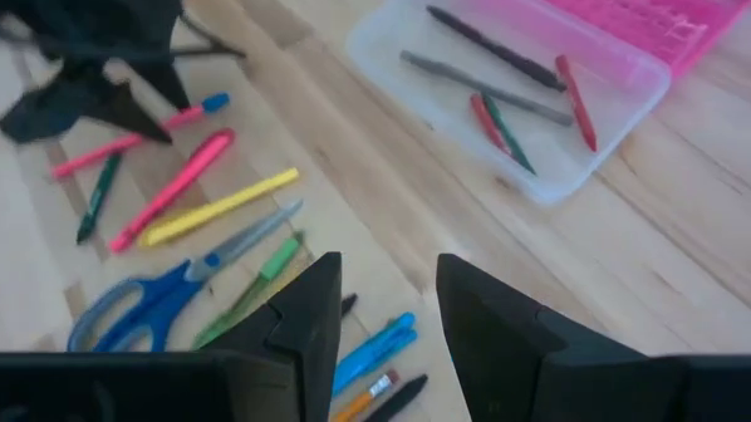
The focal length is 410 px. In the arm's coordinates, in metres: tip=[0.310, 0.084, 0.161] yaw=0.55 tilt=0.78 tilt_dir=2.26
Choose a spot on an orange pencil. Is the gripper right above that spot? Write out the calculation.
Orange pencil: pixel (363, 401)
Where the gripper would land: (403, 333)
Gap right in the picture: about -0.026 m
Gap up in the picture: about -0.041 m
Picture right, in the arm's axes = (cos(yaw), sin(yaw)) = (cos(0.55), sin(0.55)) = (0.853, 0.523)
Picture up, in the arm's axes = (-sin(yaw), cos(yaw)) = (-0.523, 0.853)
Move = gap right * picture right + gap up * picture up = -0.026 * (0.853, 0.523) + (-0.041) * (-0.523, 0.853) = (-0.001, -0.049) m
Target = tip + move = (0.310, 0.084) + (-0.001, -0.049) = (0.309, 0.035) m
Distance to move = sqrt((-0.001)^2 + (-0.049)^2) = 0.049 m
Lined up (within 0.02 m)? 0.049 >= 0.02, so no
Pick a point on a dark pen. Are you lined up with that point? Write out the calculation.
Dark pen: pixel (521, 63)
Where the gripper would land: (403, 333)
Gap right in the picture: about 0.107 m
Gap up in the picture: about 0.211 m
Picture right, in the arm's axes = (cos(yaw), sin(yaw)) = (cos(0.55), sin(0.55)) = (0.853, 0.523)
Picture up, in the arm's axes = (-sin(yaw), cos(yaw)) = (-0.523, 0.853)
Move = gap right * picture right + gap up * picture up = 0.107 * (0.853, 0.523) + 0.211 * (-0.523, 0.853) = (-0.019, 0.236) m
Target = tip + move = (0.310, 0.084) + (-0.019, 0.236) = (0.291, 0.320) m
Distance to move = sqrt((-0.019)^2 + 0.236^2) = 0.237 m
Lined up (within 0.02 m)? 0.237 >= 0.02, so no
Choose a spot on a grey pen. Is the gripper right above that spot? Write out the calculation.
Grey pen: pixel (432, 65)
Where the gripper would land: (403, 333)
Gap right in the picture: about 0.035 m
Gap up in the picture: about 0.222 m
Picture right, in the arm's axes = (cos(yaw), sin(yaw)) = (cos(0.55), sin(0.55)) = (0.853, 0.523)
Picture up, in the arm's axes = (-sin(yaw), cos(yaw)) = (-0.523, 0.853)
Move = gap right * picture right + gap up * picture up = 0.035 * (0.853, 0.523) + 0.222 * (-0.523, 0.853) = (-0.086, 0.208) m
Target = tip + move = (0.310, 0.084) + (-0.086, 0.208) = (0.224, 0.292) m
Distance to move = sqrt((-0.086)^2 + 0.208^2) = 0.225 m
Lined up (within 0.02 m)? 0.225 >= 0.02, so no
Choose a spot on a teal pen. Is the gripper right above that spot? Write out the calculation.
Teal pen: pixel (112, 165)
Where the gripper would land: (403, 333)
Gap right in the picture: about -0.251 m
Gap up in the picture: about 0.145 m
Picture right, in the arm's axes = (cos(yaw), sin(yaw)) = (cos(0.55), sin(0.55)) = (0.853, 0.523)
Picture up, in the arm's axes = (-sin(yaw), cos(yaw)) = (-0.523, 0.853)
Move = gap right * picture right + gap up * picture up = -0.251 * (0.853, 0.523) + 0.145 * (-0.523, 0.853) = (-0.290, -0.008) m
Target = tip + move = (0.310, 0.084) + (-0.290, -0.008) = (0.020, 0.076) m
Distance to move = sqrt((-0.290)^2 + (-0.008)^2) = 0.290 m
Lined up (within 0.02 m)? 0.290 >= 0.02, so no
